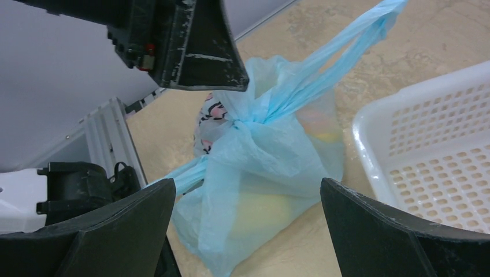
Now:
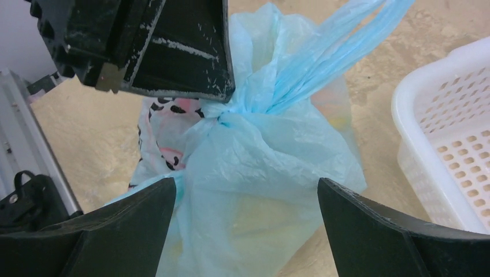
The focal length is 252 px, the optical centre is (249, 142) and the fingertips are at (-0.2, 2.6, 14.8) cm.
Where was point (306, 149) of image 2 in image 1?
[281, 149]
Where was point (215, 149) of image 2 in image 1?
[223, 142]
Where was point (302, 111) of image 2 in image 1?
[284, 122]
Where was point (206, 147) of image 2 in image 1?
[220, 140]
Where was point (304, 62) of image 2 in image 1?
[285, 91]
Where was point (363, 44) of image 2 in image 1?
[327, 80]
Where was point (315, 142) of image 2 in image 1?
[287, 144]
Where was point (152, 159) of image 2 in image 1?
[199, 153]
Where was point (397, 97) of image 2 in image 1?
[353, 121]
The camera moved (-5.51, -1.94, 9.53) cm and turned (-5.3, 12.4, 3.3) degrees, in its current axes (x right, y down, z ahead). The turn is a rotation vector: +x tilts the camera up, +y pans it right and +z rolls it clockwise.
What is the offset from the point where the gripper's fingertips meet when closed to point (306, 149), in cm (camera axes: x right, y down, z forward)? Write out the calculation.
In image 1: (281, 149)
Lens distortion: small
Corrected for the turn = (281, 149) rotated by (5.3, -12.4, -3.3) degrees = (226, 125)
Shift in x = 226 - 306 = -80 px
Pixels from centre = 226 - 249 = -23 px
Depth = (focal length · move right - pixels from centre · move ahead) / shift = (252 · (-5.51) - (-23) · 9.53) / (-80) = (-1388.52 - (-219.19)) / (-80) = -1169.33 / (-80) = 14.6 cm
Right of the camera = (x - centre x) · depth / focal length = (306 - 249) · 14.6 / 252 = 3.3 cm
Down from the camera = (y - centre y) · depth / focal length = (149 - 142) · 14.6 / 252 = 0.4 cm
From the fingertips = (right, down, depth) - fingertips = (3.3, 0.4, 14.6) - (-0.2, 2.6, 14.8) = (3.5, -2.2, -0.2) cm
Would the fingertips close on that exact spot? maybe
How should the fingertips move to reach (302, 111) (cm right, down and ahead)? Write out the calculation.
In image 1: (284, 122)
Lens distortion: small
Corrected for the turn = (284, 122) rotated by (5.3, -12.4, -3.3) degrees = (227, 98)
Shift in x = 227 - 302 = -75 px
Pixels from centre = 227 - 249 = -22 px
Depth = (focal length · move right - pixels from centre · move ahead) / shift = (252 · (-5.51) - (-22) · 9.53) / (-75) = (-1388.52 - (-209.66)) / (-75) = -1178.86 / (-75) = 15.7 cm
Right of the camera = (x - centre x) · depth / focal length = (302 - 249) · 15.7 / 252 = 3.3 cm
Down from the camera = (y - centre y) · depth / focal length = (111 - 142) · 15.7 / 252 = -1.9 cm
From the fingertips = (right, down, depth) - fingertips = (3.3, -1.9, 15.7) - (-0.2, 2.6, 14.8) = (3.5, -4.5, 0.9) cm
Would the fingertips close on that exact spot? no
